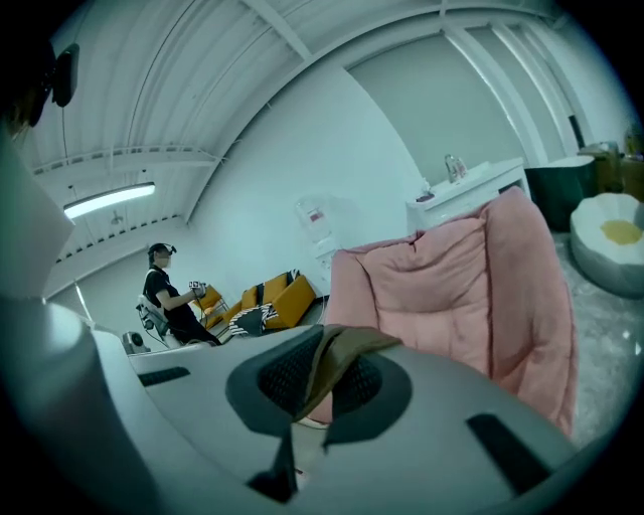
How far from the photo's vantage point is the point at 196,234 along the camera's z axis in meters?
2.767

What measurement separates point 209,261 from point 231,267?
79.6 centimetres

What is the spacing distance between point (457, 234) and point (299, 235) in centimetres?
171.8

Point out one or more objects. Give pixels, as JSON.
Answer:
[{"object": "olive-brown strap", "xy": [339, 359]}]

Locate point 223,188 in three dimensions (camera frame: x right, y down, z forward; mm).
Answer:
(-1581, -1049, 2061)

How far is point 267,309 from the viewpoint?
1.903 metres

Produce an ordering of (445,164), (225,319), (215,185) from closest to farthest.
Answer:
(445,164) < (215,185) < (225,319)

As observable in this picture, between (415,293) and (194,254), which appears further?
(194,254)

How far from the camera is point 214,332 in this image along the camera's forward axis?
7.673ft

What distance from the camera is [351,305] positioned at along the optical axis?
48.4 cm

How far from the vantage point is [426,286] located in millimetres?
354

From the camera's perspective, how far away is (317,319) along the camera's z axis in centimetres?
176.0

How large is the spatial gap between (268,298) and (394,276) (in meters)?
2.066

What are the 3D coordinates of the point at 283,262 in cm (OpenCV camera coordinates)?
(-57.2, 11.3, 213.8)

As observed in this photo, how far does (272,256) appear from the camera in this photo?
2.179 metres

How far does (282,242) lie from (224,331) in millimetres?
2214

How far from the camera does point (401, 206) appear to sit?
1.356 metres
